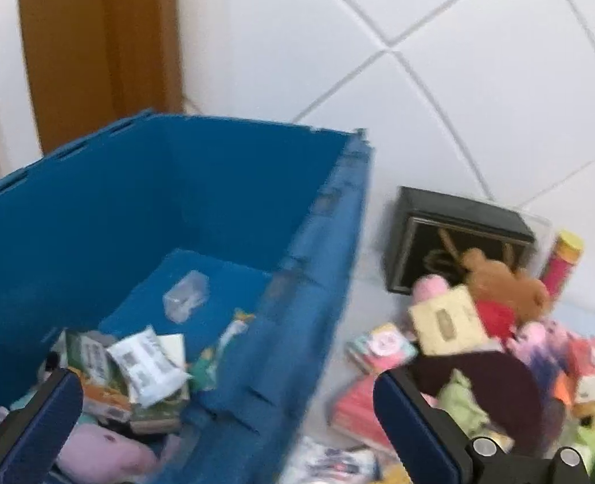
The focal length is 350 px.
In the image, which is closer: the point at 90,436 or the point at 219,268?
the point at 90,436

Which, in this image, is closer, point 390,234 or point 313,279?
point 313,279

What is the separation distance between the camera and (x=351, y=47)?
0.613 m

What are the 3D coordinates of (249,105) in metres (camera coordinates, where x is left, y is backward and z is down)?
(0.094, -0.725, -0.298)

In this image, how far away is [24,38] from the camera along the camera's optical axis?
0.568 m

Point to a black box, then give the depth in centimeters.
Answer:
(460, 237), 58.8 centimeters

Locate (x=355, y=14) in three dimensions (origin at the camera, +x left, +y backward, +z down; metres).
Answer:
(-0.131, -0.573, -0.434)

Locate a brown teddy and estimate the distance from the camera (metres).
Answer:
(505, 285), 0.546 metres

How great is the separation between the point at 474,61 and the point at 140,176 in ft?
2.199

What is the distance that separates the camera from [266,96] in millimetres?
708

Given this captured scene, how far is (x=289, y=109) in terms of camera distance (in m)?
0.713

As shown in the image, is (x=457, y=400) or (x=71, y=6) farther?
(x=71, y=6)

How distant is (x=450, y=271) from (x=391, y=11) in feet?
1.628

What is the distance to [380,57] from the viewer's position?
60.8 centimetres

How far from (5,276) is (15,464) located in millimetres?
417

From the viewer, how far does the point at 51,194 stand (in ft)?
1.299

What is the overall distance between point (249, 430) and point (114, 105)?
727 millimetres

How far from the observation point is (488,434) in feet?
1.108

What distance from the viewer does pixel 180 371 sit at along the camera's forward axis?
385mm
